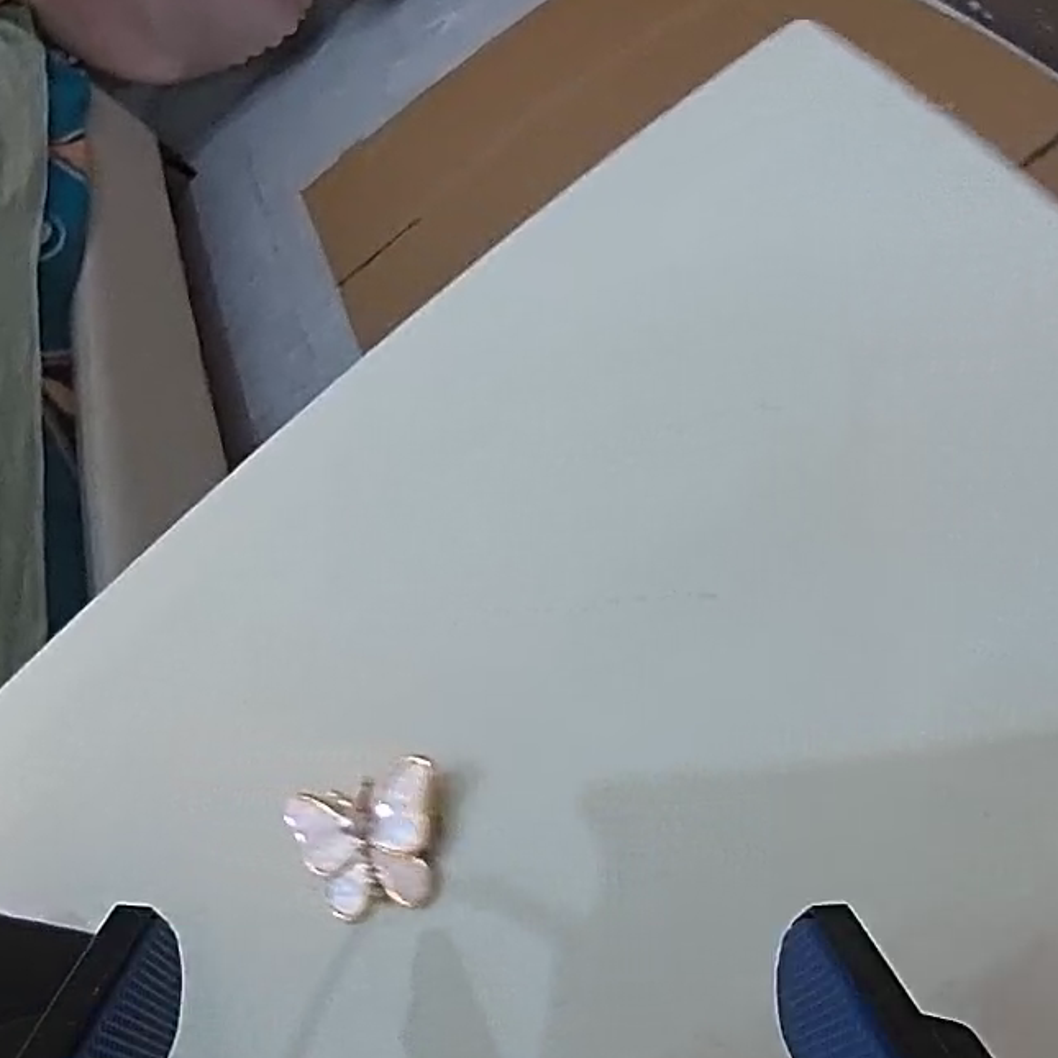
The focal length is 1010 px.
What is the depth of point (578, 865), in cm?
18.2
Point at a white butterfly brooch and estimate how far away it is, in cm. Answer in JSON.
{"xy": [368, 848], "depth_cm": 20.8}
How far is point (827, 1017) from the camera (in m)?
0.100
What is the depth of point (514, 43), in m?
1.050
